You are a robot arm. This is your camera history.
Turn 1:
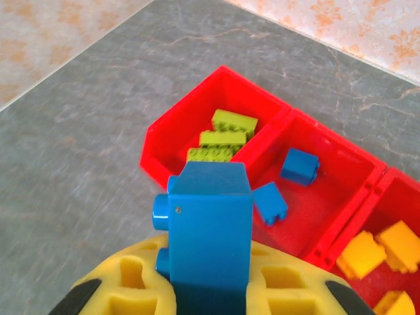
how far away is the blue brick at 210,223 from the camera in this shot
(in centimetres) 6.1 centimeters
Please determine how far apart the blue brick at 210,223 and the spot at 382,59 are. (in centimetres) 50.6 centimeters
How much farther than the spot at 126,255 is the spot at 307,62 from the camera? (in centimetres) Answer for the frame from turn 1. 37.4 centimeters
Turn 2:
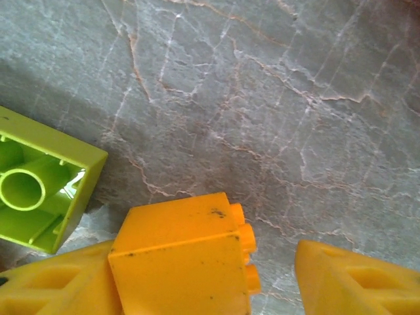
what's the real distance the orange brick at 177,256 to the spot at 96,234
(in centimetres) 5.0 centimeters
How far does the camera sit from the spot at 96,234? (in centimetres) 10.3 centimeters
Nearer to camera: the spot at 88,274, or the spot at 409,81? the spot at 88,274
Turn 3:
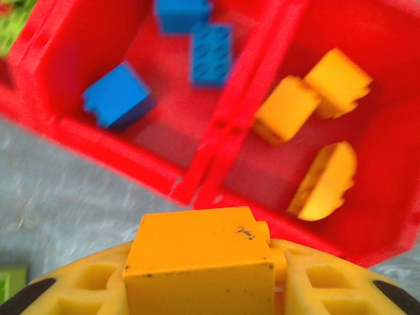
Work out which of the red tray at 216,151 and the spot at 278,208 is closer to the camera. the red tray at 216,151
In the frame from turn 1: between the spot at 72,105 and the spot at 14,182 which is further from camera the spot at 72,105
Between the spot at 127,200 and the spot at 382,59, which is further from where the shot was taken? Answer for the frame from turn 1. the spot at 382,59
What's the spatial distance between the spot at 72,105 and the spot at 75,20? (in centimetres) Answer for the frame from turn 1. 23.3 centimeters
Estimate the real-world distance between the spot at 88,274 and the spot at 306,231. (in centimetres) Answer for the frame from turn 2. 8.7 centimeters
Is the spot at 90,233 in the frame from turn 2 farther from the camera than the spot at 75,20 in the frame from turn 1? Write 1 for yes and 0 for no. 0
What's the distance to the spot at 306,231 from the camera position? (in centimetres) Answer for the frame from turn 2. 11.2 centimeters
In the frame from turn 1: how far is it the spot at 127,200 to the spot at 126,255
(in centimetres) 31.4 centimeters
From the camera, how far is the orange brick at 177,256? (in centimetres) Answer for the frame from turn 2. 7.0 centimeters
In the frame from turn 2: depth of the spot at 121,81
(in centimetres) 9.0 centimeters
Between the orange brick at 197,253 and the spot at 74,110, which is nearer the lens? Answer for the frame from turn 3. the orange brick at 197,253
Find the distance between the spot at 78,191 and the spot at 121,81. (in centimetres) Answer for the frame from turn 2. 4.0 centimeters
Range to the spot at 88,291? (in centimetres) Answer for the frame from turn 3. 5.9 centimeters
